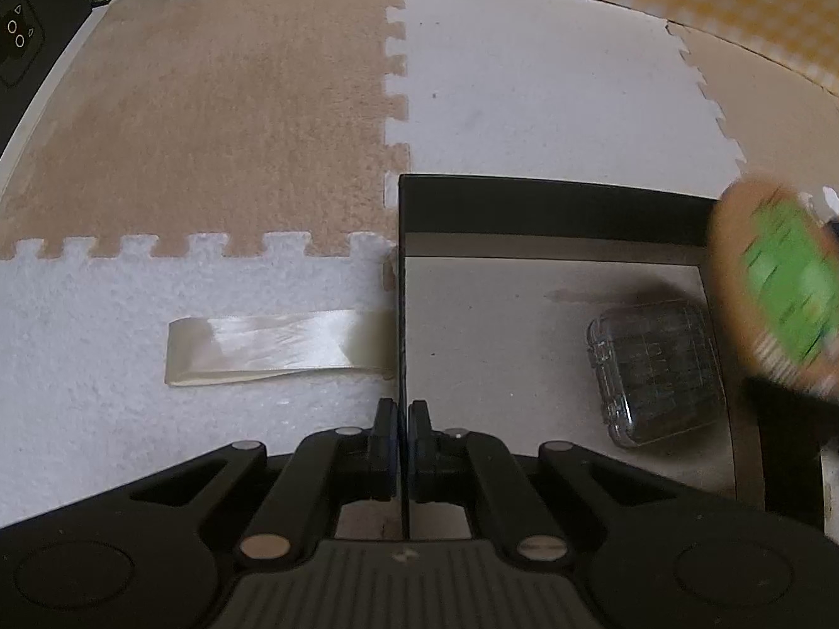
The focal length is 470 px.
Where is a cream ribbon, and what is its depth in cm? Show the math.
Pixel: (228, 348)
Endpoints: (278, 315), (281, 375)
Size in the image = √((281 − 278)² + (375 − 315)²) = 60 px
Physical size ≈ 3.0 cm
Distance = focal length × physical size ÷ size in the image = 470 × 3.0 ÷ 60 = 23.5 cm
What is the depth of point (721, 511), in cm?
5.7
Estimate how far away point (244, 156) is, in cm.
27.4
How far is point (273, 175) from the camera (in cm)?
27.0
